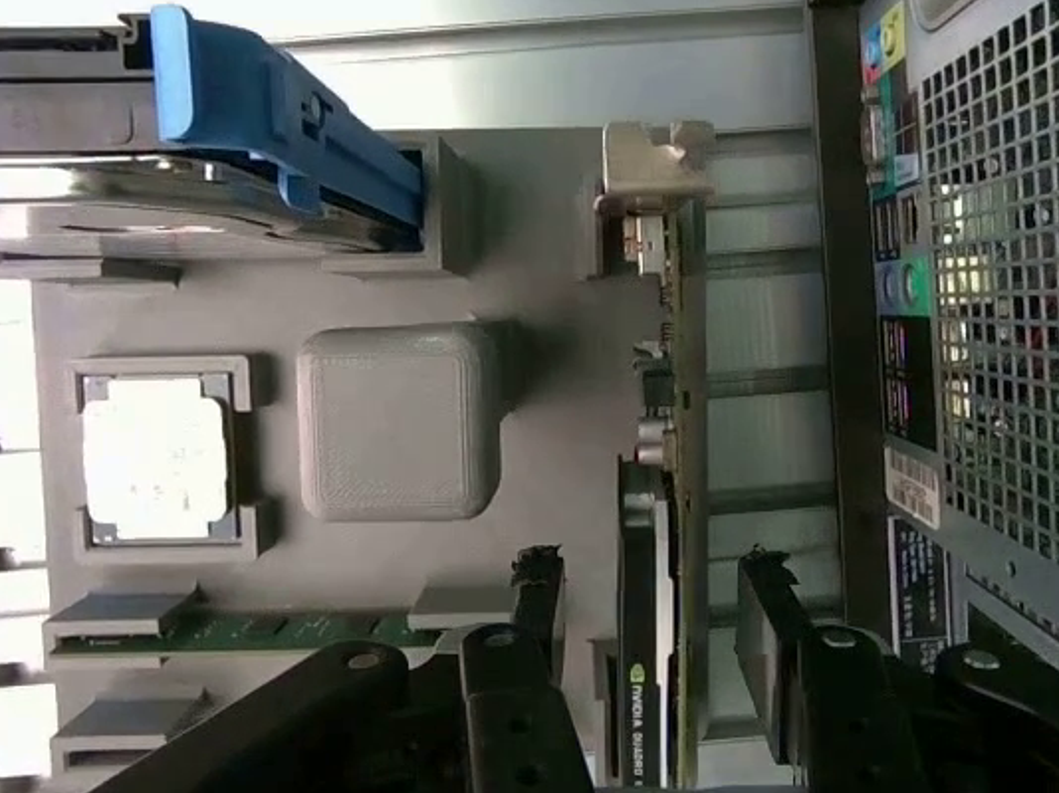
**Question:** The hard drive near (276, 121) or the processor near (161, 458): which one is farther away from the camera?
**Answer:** processor

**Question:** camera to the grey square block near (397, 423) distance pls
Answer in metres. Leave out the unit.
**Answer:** 0.115

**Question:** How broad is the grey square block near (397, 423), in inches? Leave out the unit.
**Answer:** 1.2

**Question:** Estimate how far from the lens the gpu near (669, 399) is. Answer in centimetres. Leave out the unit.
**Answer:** 18.3

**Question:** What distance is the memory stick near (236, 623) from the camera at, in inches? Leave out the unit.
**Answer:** 9.7

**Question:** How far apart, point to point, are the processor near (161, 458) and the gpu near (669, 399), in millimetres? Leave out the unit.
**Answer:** 163

